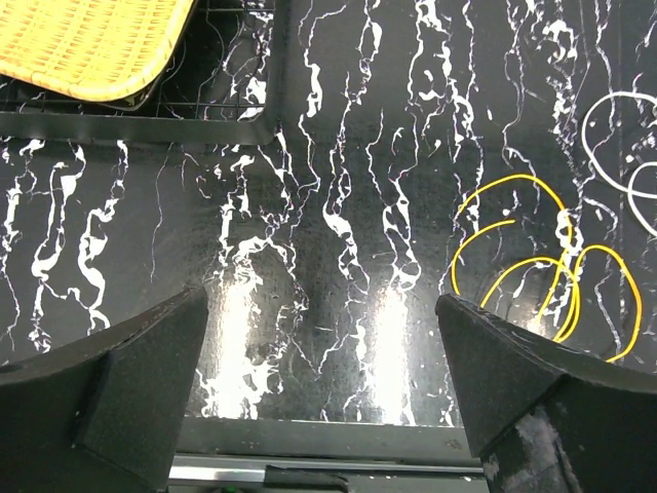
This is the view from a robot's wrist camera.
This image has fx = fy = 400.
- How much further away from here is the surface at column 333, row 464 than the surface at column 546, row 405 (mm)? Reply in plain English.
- The surface at column 333, row 464 is farther by 270mm.
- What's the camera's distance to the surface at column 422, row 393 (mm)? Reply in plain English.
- It's 354mm away.
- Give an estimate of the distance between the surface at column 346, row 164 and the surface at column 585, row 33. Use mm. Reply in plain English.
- Best guess: 277mm.
